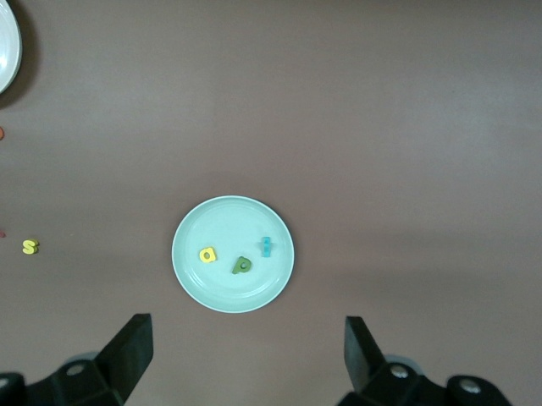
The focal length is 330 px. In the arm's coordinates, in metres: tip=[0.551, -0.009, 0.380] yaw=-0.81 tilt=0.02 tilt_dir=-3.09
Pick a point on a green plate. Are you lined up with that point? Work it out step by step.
Green plate: at (193, 279)
Going straight down, the gripper lands at: (267, 211)
Gap right in the picture ≈ -0.128 m
Gap up in the picture ≈ -0.118 m
Picture right, in the arm's axes = (cos(yaw), sin(yaw)) = (cos(-0.81), sin(-0.81)) = (0.689, -0.724)
Picture up, in the arm's axes = (-sin(yaw), cos(yaw)) = (0.724, 0.689)
Move = gap right * picture right + gap up * picture up = -0.128 * (0.689, -0.724) + (-0.118) * (0.724, 0.689) = (-0.174, 0.011) m
Target = tip + move = (0.551, -0.009) + (-0.174, 0.011) = (0.377, 0.002) m
Distance to move = sqrt((-0.174)^2 + 0.011^2) = 0.174 m
Lined up (within 0.02 m)? 0.174 >= 0.02, so no
